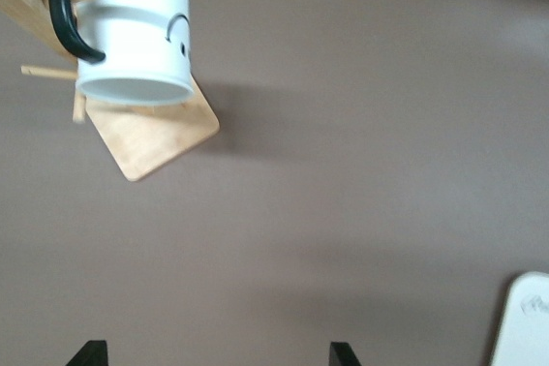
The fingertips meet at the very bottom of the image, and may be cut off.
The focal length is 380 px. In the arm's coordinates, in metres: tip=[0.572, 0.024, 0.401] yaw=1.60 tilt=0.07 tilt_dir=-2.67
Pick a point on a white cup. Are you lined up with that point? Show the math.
White cup: at (138, 26)
Spot straight below the gripper: (244, 254)
Gap right in the image: about -0.063 m
Gap up in the image: about 0.200 m
Image right, in the arm's axes = (cos(yaw), sin(yaw)) = (cos(1.60), sin(1.60)) = (-0.029, 1.000)
Image up, in the arm's axes = (-sin(yaw), cos(yaw)) = (-1.000, -0.029)
Move = gap right * image right + gap up * image up = -0.063 * (-0.029, 1.000) + 0.200 * (-1.000, -0.029) = (-0.198, -0.069) m
Target = tip + move = (0.572, 0.024) + (-0.198, -0.069) = (0.374, -0.045) m
Distance to move = sqrt((-0.198)^2 + (-0.069)^2) = 0.210 m
Lined up (within 0.02 m)? 0.210 >= 0.02, so no
